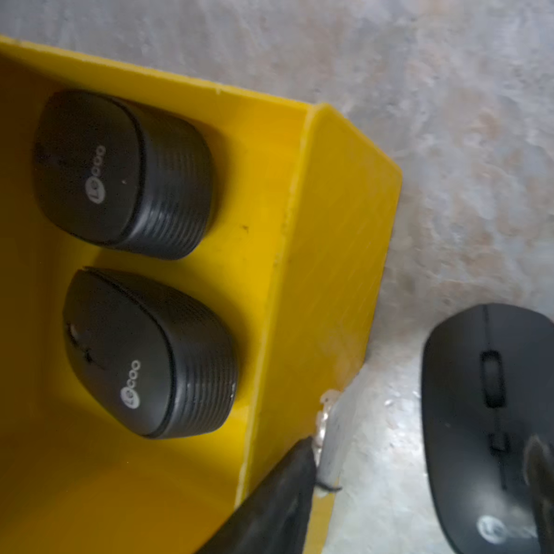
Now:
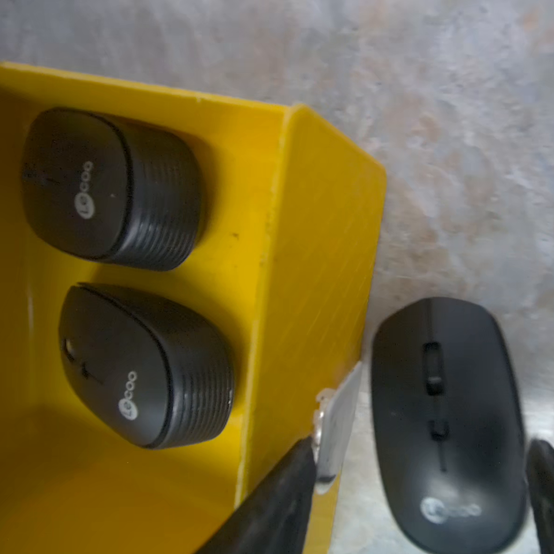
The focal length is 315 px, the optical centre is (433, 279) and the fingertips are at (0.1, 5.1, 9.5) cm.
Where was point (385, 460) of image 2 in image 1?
[437, 473]
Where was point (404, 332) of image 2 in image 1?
[460, 339]
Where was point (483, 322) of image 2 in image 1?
[545, 331]
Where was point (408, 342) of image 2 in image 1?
[464, 350]
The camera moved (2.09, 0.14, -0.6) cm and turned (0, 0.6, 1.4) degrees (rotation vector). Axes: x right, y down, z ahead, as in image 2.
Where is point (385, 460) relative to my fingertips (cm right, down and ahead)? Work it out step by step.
Same point in image 1: (437, 473)
Lens distortion: small
Without the rotation = (437, 473) rotated by (0, -0.6, -1.4) degrees = (438, 473)
Parallax in x = 438 - 385 = 53 px
Pixels from centre = 438 - 433 = 5 px
Depth = (focal length * move right - pixels from centre * move ahead) / parallax = (315 * 2.09 - 5 * (-0.6)) / 53 = (658.35 - (-3)) / 53 = 661.35 / 53 = 12.5 cm
Right of the camera: about -1.9 cm
Down from the camera: about 6.7 cm
Offset = (right, down, depth) - fingertips = (-1.9, 6.7, 12.5) - (0.1, 5.1, 9.5) = (-2.0, 1.6, 3.0) cm
Between the fingers? no
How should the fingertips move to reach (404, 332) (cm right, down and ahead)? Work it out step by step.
Same point in image 1: (460, 339)
Lens distortion: small
Without the rotation = (460, 339) rotated by (0, -0.6, -1.4) degrees = (458, 338)
Parallax in x = 458 - 404 = 54 px
Pixels from centre = 458 - 433 = 25 px
Depth = (focal length * move right - pixels from centre * move ahead) / parallax = (315 * 2.09 - 25 * (-0.6)) / 54 = (658.35 - (-15)) / 54 = 673.35 / 54 = 12.5 cm
Right of the camera = (x - centre x) * depth / focal length = (404 - 433) * 12.5 / 315 = -1.2 cm
Down from the camera = (y - centre y) * depth / focal length = (332 - 279) * 12.5 / 315 = 2.1 cm
Offset = (right, down, depth) - fingertips = (-1.2, 2.1, 12.5) - (0.1, 5.1, 9.5) = (-1.3, -3.0, 3.0) cm
Between the fingers? no
